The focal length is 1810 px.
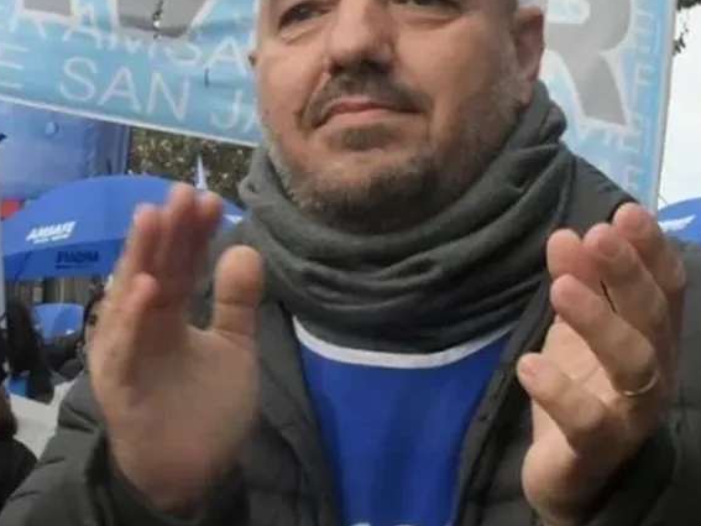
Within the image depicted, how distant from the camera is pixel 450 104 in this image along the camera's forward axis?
5.70 feet

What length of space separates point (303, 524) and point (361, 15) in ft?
1.59

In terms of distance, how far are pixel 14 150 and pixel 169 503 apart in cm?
897

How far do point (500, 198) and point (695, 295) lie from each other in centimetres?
21

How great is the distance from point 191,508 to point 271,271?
36cm

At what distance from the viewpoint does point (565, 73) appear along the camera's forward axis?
411 centimetres

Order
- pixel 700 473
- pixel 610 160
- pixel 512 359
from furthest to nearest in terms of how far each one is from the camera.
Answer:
1. pixel 610 160
2. pixel 512 359
3. pixel 700 473

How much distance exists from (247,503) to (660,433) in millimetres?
423

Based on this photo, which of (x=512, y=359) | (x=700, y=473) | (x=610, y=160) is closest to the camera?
(x=700, y=473)

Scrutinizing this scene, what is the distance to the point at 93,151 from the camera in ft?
34.5

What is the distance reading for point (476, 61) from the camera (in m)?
1.75

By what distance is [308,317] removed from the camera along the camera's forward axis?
1778 millimetres

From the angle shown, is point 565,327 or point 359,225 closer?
point 565,327

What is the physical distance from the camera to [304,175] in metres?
1.76

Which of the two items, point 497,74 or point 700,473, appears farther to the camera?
point 497,74

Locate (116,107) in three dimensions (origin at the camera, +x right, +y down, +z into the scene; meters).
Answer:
(-0.59, -0.39, 4.61)

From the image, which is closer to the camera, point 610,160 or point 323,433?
point 323,433

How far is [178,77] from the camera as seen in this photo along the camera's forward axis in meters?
4.62

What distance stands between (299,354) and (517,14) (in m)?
0.42

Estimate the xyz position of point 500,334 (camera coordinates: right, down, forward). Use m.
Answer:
(0.15, 0.07, 1.76)

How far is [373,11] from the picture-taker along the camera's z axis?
5.71ft

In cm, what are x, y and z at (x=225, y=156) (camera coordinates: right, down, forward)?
(-227, -194, 3319)

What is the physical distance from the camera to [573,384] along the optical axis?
1309 mm
